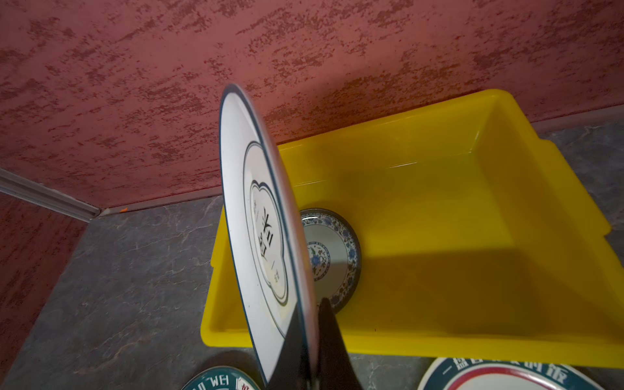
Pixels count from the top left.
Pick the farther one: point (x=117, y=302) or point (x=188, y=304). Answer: Point (x=117, y=302)
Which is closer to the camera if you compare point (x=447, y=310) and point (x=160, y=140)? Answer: Point (x=447, y=310)
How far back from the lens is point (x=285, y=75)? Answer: 28.4 cm
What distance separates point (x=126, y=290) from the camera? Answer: 44.5 cm
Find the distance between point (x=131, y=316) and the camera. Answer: 40.9 cm
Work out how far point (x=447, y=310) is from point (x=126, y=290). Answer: 56.8 cm
